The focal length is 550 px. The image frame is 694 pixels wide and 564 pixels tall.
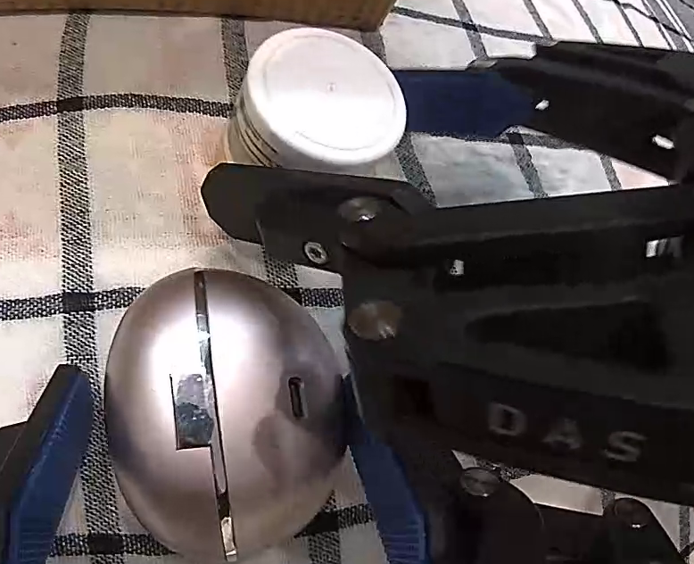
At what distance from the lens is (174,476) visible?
0.308ft

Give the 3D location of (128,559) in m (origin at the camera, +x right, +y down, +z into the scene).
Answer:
(-0.046, 0.065, 0.107)

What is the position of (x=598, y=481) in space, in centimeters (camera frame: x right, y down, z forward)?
(3.4, 2.6, 6.3)

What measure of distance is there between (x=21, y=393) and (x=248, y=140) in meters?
0.080

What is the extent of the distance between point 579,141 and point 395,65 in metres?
0.084

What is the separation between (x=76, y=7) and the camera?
14.4 cm

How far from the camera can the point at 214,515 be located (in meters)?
0.095

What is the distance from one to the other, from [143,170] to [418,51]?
117mm

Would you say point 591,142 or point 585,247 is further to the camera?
point 591,142

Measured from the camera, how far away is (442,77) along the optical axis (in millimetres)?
140

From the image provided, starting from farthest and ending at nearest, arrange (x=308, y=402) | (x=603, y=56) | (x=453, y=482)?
(x=603, y=56), (x=308, y=402), (x=453, y=482)

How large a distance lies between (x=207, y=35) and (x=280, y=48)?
0.058 m

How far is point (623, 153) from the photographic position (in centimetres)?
12.0

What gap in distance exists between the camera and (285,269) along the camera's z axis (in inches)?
5.71

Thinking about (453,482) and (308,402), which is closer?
(453,482)

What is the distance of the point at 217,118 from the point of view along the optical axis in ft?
0.502

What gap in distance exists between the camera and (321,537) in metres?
0.126

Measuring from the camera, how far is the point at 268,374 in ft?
0.342

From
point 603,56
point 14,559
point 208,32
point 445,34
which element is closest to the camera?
point 14,559

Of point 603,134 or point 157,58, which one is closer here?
point 603,134

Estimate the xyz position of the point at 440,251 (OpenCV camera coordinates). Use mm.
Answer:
(14, -4, 82)

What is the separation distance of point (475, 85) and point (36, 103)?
123 millimetres

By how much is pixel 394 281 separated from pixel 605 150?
3.05 inches
